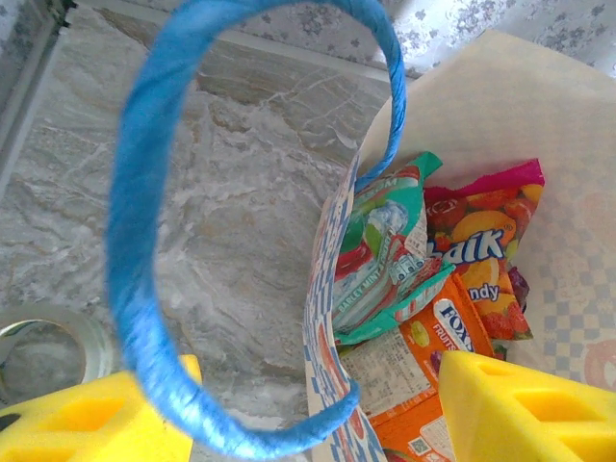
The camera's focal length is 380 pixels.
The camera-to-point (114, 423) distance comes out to 61 mm.
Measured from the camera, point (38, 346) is 332 mm away.
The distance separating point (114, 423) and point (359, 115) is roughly 457 mm.
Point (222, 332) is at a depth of 369 mm.
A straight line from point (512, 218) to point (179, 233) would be 305 mm long.
